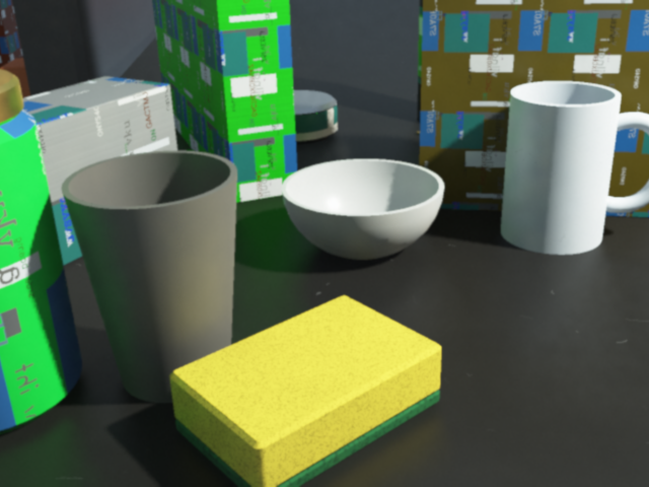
Query: What's the depth of the mug at pixel x=569, y=165 in this frame? Round it.
Result: 47 cm
Query: What depth does the camera see the spot at pixel x=111, y=250 at? Round it.
Result: 32 cm
Query: The cup at pixel x=158, y=259 further away than the bowl at pixel x=362, y=197?
Result: no
Query: Can you measure the sponge at pixel x=304, y=393 to the cup at pixel x=158, y=259? Round it.
Result: 8 cm
Query: How far does the sponge at pixel x=304, y=393 lie from the point of view of this shot? Round it.
Result: 31 cm
Query: Estimate how far from the lens the spot at pixel x=443, y=121 is. Round it.
Result: 54 cm
Query: Give me the range from the camera to the spot at pixel x=647, y=375. Round it.
Result: 37 cm
Query: I want to know how far the spot at pixel x=485, y=308 is from the camera. Round it.
Result: 43 cm
